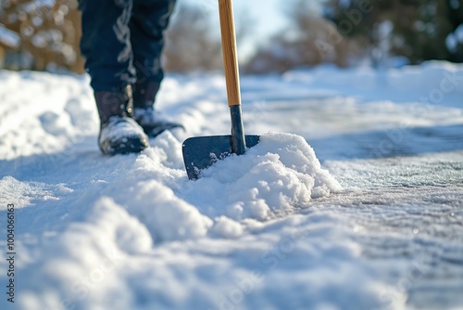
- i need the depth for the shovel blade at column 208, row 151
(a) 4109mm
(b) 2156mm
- b
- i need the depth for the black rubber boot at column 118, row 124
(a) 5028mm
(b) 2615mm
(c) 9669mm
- b
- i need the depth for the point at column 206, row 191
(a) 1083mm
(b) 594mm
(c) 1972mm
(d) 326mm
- c
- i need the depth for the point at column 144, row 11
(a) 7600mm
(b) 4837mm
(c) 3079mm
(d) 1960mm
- c
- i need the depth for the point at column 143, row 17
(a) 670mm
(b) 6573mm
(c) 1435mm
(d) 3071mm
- d
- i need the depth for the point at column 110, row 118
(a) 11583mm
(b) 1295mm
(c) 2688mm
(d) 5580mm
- c
